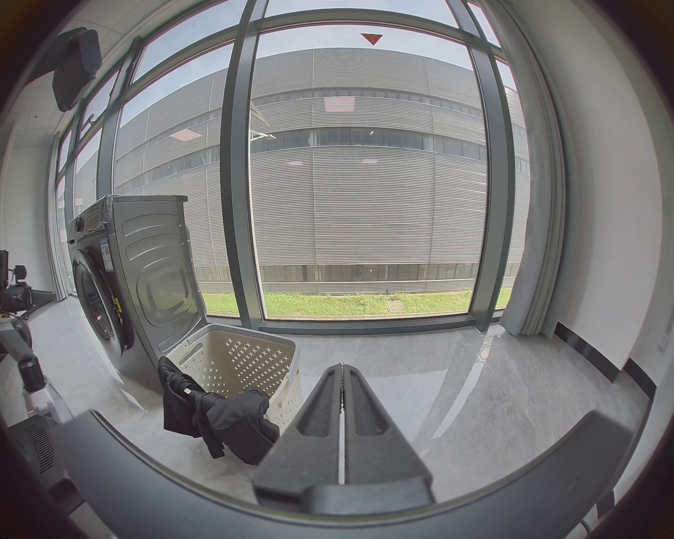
**Estimate the real-world distance between pixel (344, 128) and pixel (286, 240).**
26.6 inches

**distance from camera to pixel (300, 234)?**
38.3 inches

**Which sits closer to the camera, pixel (402, 353) or pixel (331, 305), in this frame?**
pixel (402, 353)

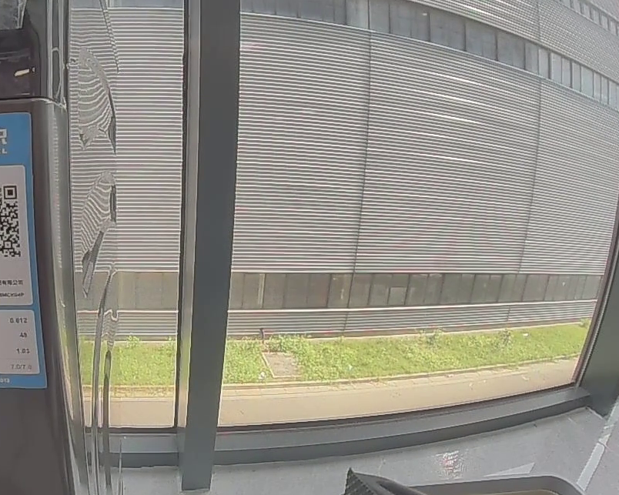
**Estimate the real-world distance between pixel (71, 381) and pixel (198, 68).**
22.9 inches

**distance from camera to pixel (420, 186)?**
39.0 inches

**Which sits closer to the camera, pixel (190, 435) or pixel (252, 334), in this frame?**
pixel (190, 435)

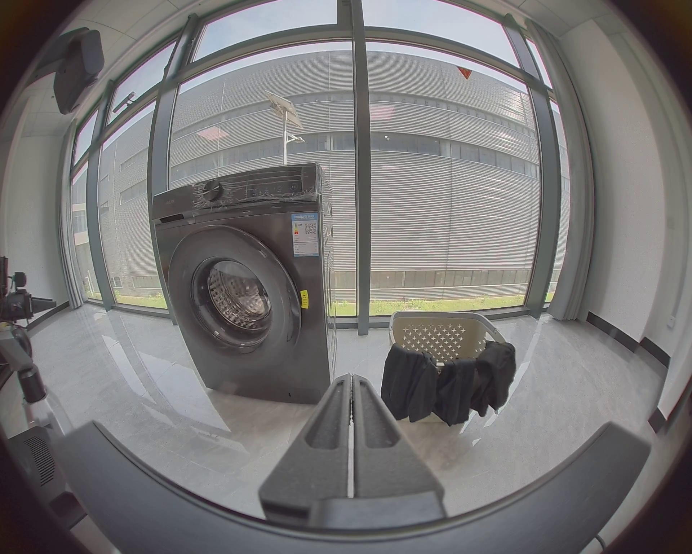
**Estimate the real-world distance between pixel (510, 234) and pixel (473, 235).**
13.8 inches

**distance from camera to pixel (510, 234)?**
43.1 inches

**Which sits closer to the camera, pixel (319, 371) or pixel (473, 235), in this frame?**
pixel (319, 371)

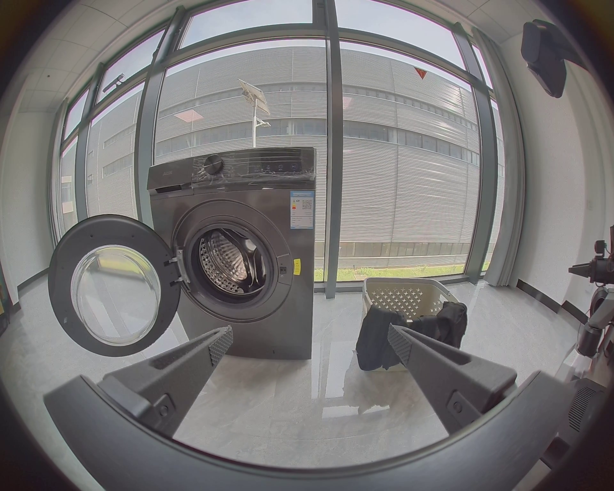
**Estimate the real-world distance between pixel (196, 205) and pixel (415, 184).**
53.2 inches

**distance from camera to pixel (419, 226)?**
45.9 inches

**Which sits closer to the camera, pixel (338, 346) or pixel (442, 264), in this frame?**
pixel (338, 346)

